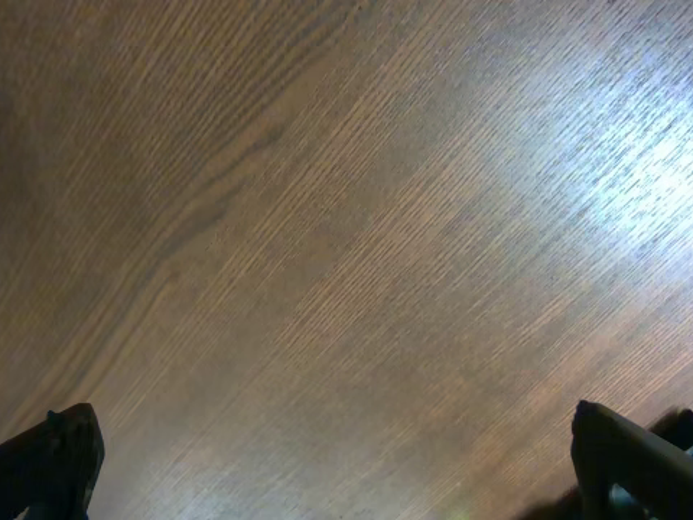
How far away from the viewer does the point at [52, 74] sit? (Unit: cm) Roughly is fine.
I'd say 21 cm.
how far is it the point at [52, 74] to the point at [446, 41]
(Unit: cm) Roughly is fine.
About 19 cm apart.
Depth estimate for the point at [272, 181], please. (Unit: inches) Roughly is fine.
Around 9 in.
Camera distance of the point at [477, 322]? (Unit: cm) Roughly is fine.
Roughly 28 cm.
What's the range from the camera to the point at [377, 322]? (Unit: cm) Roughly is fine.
Maybe 28 cm.
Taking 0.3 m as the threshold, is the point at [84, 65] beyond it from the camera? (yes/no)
No
